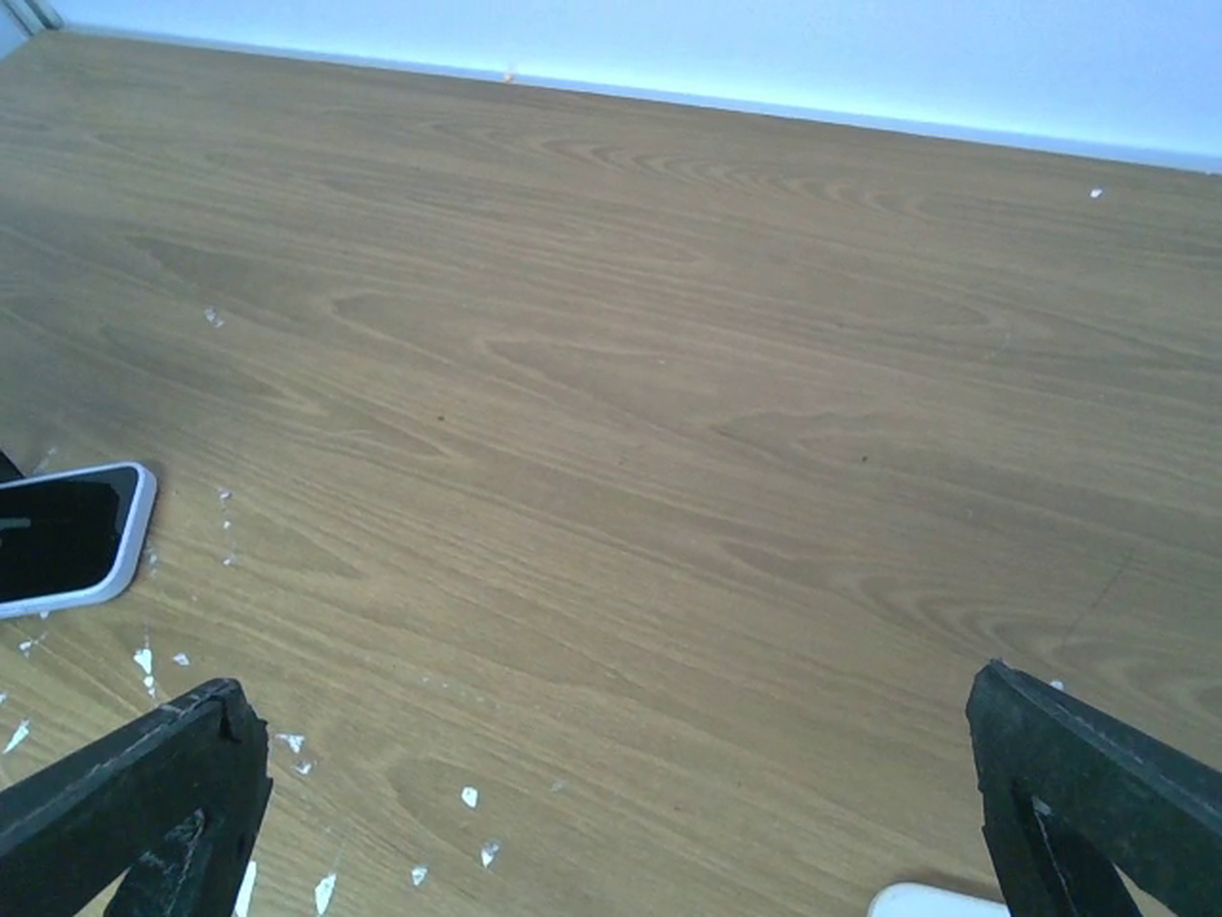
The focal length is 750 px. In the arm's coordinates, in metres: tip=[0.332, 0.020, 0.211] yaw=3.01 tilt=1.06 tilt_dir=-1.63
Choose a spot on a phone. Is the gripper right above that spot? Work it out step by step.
Phone: pixel (67, 535)
Spot straight below the gripper: (697, 870)
Gap right in the image ≈ -0.301 m
Gap up in the image ≈ 0.150 m
Image right, in the arm's axes = (cos(yaw), sin(yaw)) = (cos(3.01), sin(3.01)) = (-0.991, 0.131)
Image up, in the arm's axes = (-sin(yaw), cos(yaw)) = (-0.131, -0.991)
Move = gap right * image right + gap up * image up = -0.301 * (-0.991, 0.131) + 0.150 * (-0.131, -0.991) = (0.279, -0.188) m
Target = tip + move = (0.332, 0.020) + (0.279, -0.188) = (0.611, -0.168) m
Distance to move = sqrt(0.279^2 + (-0.188)^2) = 0.336 m
Lined up (within 0.02 m)? 0.336 >= 0.02, so no
